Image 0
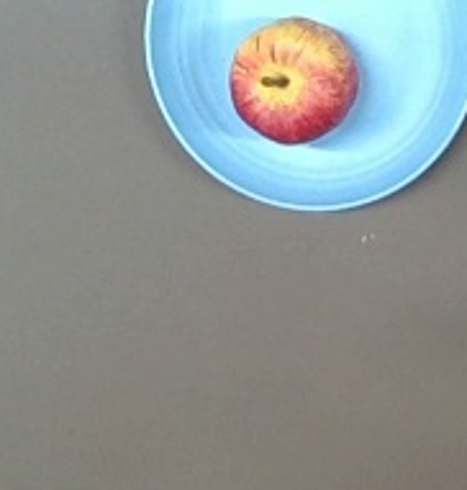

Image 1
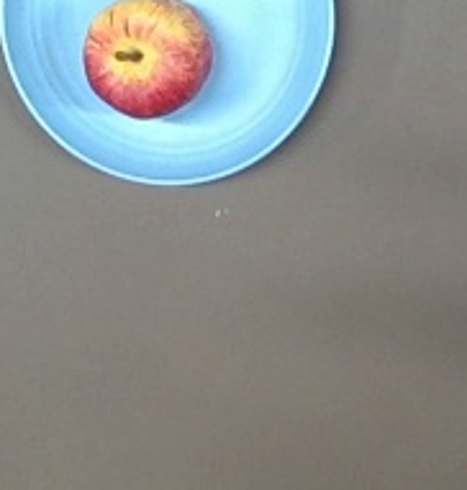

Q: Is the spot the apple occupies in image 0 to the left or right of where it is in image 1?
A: right
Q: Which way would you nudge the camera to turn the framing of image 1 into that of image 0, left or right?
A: left
